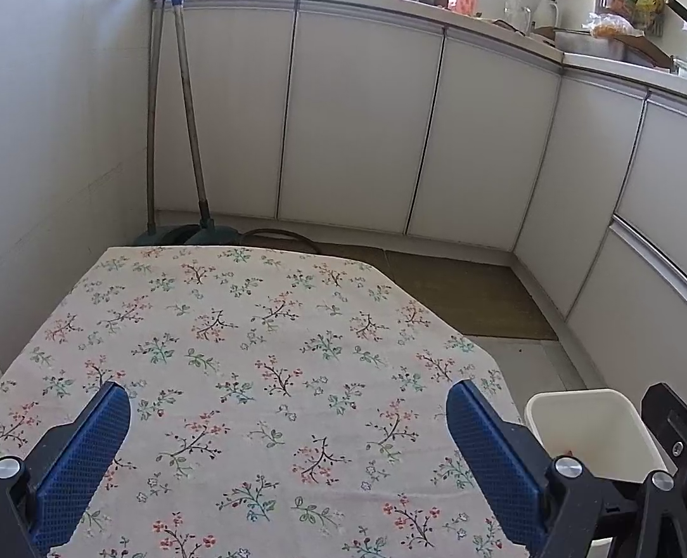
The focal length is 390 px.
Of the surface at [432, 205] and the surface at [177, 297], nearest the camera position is the surface at [177, 297].
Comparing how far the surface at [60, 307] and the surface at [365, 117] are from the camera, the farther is the surface at [365, 117].
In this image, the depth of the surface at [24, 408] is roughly 29.2 cm.
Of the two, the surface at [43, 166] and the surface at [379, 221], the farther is the surface at [379, 221].
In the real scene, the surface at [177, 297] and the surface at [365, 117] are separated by 75.9 cm, point to point.
